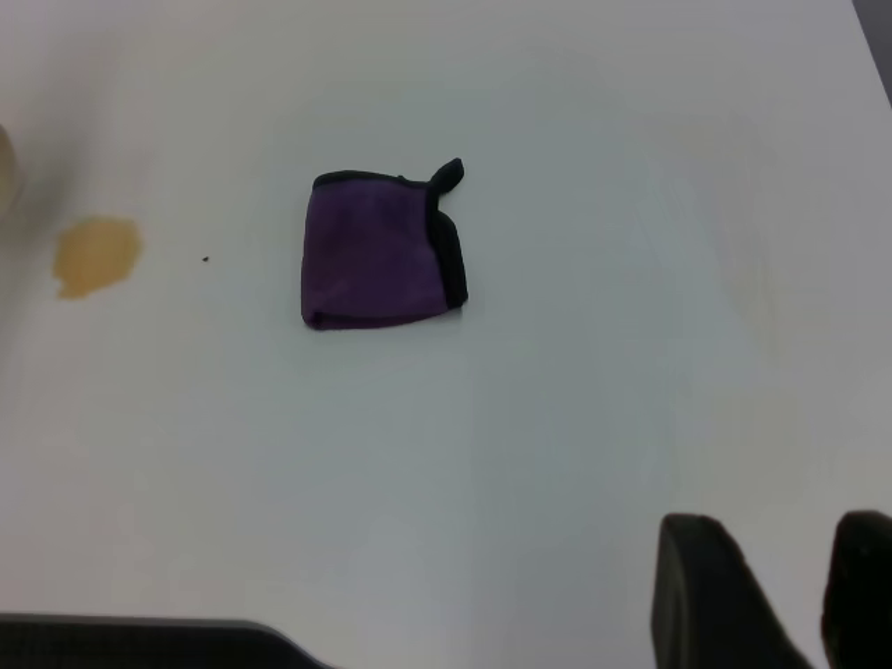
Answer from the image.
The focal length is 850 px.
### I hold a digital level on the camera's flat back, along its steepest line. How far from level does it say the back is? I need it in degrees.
33

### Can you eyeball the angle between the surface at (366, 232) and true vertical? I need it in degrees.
89

